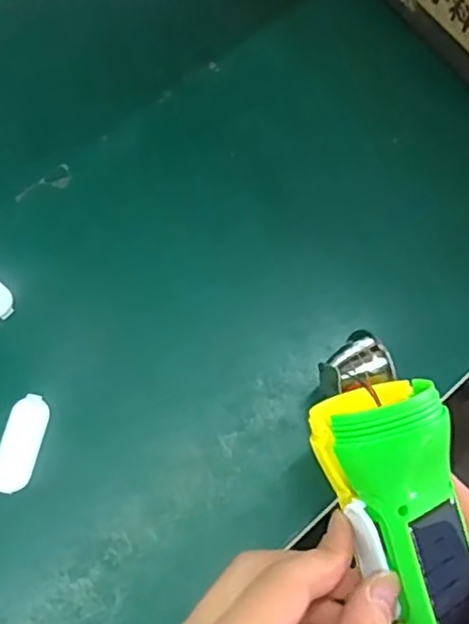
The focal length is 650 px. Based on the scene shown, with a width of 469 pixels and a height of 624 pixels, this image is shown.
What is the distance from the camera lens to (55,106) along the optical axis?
0.41 meters

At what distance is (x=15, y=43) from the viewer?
1.414 ft

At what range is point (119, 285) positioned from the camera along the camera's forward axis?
0.37 m

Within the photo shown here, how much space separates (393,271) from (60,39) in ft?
0.87

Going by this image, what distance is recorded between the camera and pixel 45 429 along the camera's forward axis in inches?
13.23

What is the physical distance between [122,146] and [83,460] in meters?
0.19

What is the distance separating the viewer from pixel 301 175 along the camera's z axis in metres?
0.41

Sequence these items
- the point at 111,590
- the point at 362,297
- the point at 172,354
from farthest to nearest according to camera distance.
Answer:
the point at 362,297 → the point at 172,354 → the point at 111,590

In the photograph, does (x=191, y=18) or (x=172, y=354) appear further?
(x=191, y=18)

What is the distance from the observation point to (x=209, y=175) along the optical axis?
15.58 inches

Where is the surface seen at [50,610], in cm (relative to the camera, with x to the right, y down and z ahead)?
(-8.8, 14.2, 30.5)

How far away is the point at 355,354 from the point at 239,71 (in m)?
0.23

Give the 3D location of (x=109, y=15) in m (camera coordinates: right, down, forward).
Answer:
(-0.084, -0.199, 0.436)

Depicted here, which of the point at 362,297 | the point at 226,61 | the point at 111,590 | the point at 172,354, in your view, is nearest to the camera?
the point at 111,590

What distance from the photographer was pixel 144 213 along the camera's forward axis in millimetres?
384

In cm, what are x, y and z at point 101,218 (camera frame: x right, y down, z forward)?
(-7.9, -5.5, 38.3)

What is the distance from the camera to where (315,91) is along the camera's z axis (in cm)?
42.8

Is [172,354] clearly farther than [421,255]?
No

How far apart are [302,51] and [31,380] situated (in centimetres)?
28.0

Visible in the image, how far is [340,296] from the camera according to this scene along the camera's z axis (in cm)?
38.6

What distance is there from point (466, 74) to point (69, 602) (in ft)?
1.28

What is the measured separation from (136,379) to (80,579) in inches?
4.02
